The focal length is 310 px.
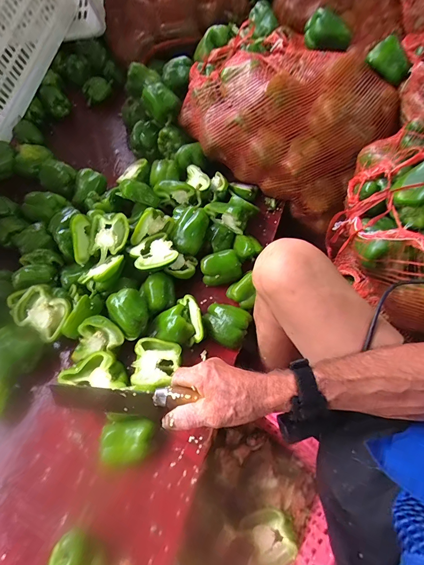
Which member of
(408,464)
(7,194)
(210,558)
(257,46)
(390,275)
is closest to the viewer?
(408,464)

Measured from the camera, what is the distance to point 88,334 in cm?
51.2

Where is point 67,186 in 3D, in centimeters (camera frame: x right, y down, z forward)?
(-32.3, -21.6, 69.3)

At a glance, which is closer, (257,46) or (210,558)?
(210,558)

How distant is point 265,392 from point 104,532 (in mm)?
321

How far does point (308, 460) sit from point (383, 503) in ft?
1.10

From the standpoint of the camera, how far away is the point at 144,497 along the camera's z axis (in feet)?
1.46

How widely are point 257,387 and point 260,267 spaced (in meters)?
0.15

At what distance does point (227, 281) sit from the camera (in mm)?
592

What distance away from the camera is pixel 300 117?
1.992 ft

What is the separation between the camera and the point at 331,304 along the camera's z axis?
14.66 inches

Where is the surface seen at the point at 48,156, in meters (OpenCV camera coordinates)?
(-0.375, -0.289, 0.711)

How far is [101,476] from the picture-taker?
1.501 feet

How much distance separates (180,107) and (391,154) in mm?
469

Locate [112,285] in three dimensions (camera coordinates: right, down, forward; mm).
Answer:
(-179, 5, 558)

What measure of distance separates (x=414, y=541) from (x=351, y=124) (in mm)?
647

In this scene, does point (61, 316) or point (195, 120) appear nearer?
point (61, 316)

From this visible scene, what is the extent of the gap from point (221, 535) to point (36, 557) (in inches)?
11.44

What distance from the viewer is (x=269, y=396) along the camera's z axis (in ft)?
1.13

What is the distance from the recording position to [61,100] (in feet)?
2.68

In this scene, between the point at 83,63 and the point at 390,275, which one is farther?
the point at 83,63

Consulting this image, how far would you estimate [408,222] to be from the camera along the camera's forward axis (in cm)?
46.3

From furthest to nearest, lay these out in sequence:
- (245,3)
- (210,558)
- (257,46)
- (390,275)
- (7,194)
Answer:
(245,3) → (7,194) → (257,46) → (210,558) → (390,275)
